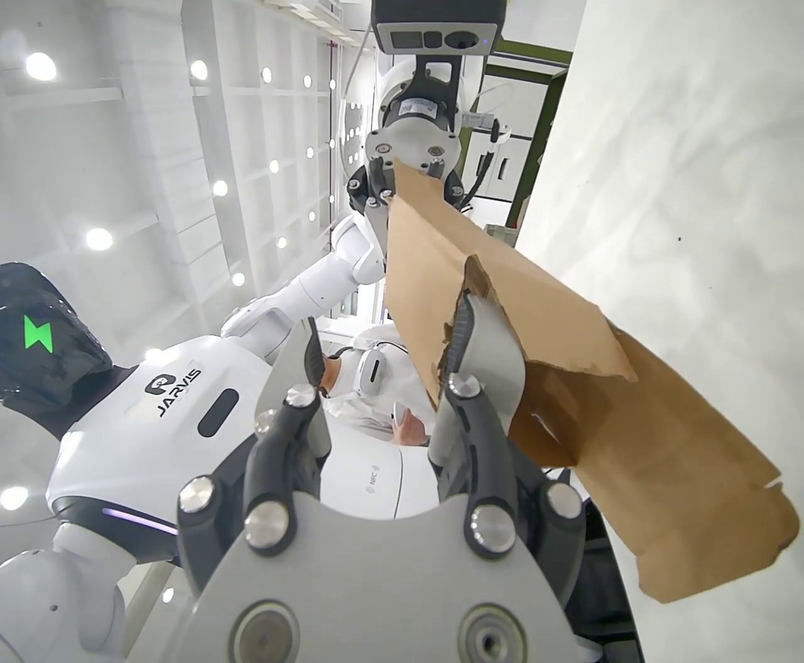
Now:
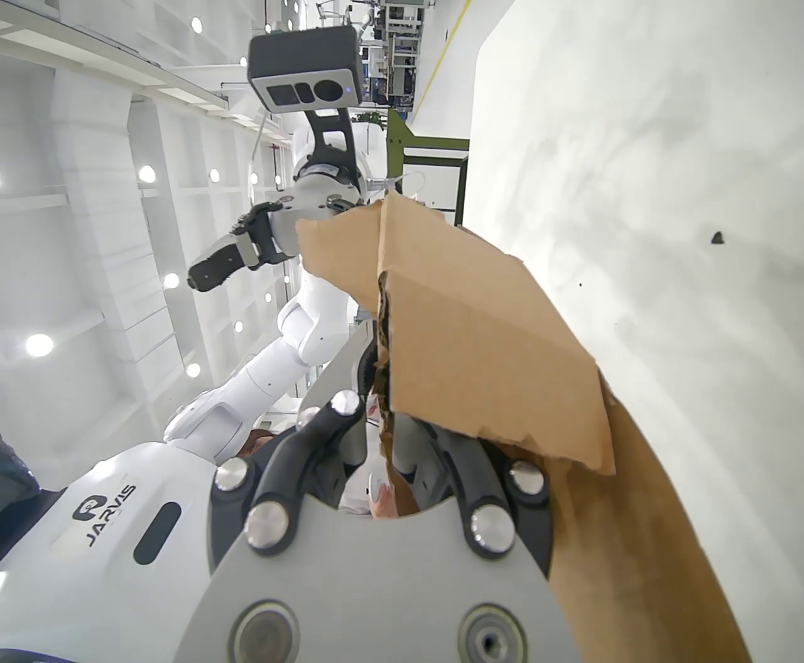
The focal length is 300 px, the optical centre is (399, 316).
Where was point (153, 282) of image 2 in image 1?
[203, 187]
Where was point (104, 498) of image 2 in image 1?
[173, 378]
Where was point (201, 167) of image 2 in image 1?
[254, 65]
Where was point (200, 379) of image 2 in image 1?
[244, 288]
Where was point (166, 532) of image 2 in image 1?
[225, 413]
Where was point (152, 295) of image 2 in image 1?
[202, 201]
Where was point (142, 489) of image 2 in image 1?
[207, 374]
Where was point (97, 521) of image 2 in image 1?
[167, 396]
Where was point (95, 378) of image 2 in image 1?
[151, 274]
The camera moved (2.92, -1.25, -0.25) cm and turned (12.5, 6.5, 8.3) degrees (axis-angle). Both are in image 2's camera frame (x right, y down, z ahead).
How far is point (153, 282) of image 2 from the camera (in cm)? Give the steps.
Same point in image 1: (203, 187)
Lens distortion: too large to triangulate
Depth ≈ 390.6 cm
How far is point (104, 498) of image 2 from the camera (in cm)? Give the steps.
Same point in image 1: (173, 378)
Lens distortion: too large to triangulate
Depth ≈ 29.9 cm
